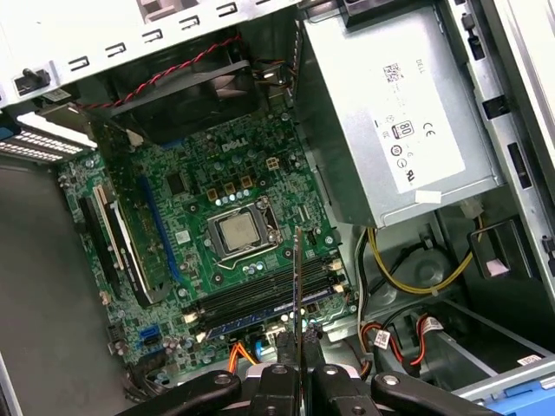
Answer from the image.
1. Would a person carrying the green motherboard at pixel column 189, row 223 over to the grey power supply have to move it toward the right or the left side of the photo?
right
2. Toward the grey power supply: must the processor socket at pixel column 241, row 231 shift left or right in the frame?
right
3. In the photo, compared with the grey power supply, is the green motherboard at pixel column 189, row 223 down or up?
down
4. Is the processor socket narrower than 8 centimeters or not? Yes or no?
Yes.
5. Toward the grey power supply, does the processor socket need to move up or down in the image?
up
6. So to get the grey power supply to the green motherboard at pixel column 189, row 223, are we moving it closer to the camera or farther from the camera?
farther
